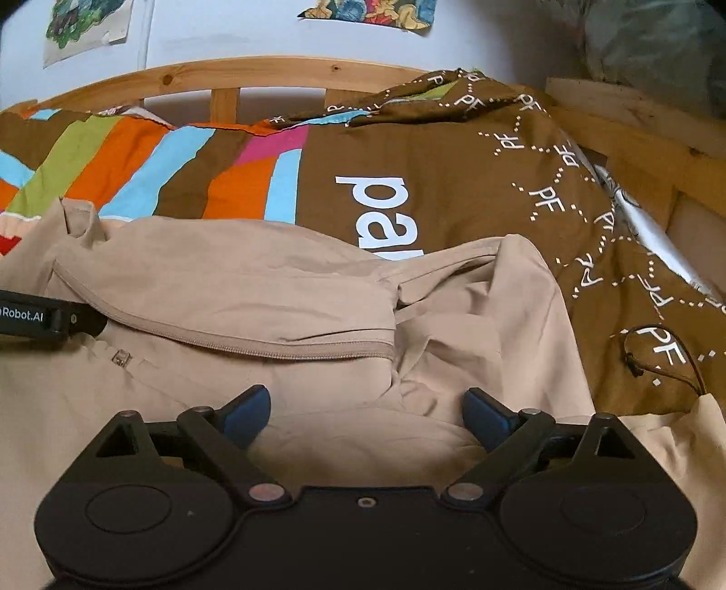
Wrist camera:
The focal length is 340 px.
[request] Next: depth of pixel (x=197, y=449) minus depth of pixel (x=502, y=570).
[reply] 3.3 centimetres.
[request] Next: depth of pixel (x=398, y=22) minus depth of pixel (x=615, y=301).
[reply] 24.5 centimetres.
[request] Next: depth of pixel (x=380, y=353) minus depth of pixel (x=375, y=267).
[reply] -3.7 centimetres.
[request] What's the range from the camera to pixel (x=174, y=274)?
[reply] 15.6 centimetres.
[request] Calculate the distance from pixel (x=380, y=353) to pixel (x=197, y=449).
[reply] 8.5 centimetres.
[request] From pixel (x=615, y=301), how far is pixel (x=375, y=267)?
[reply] 17.0 centimetres.
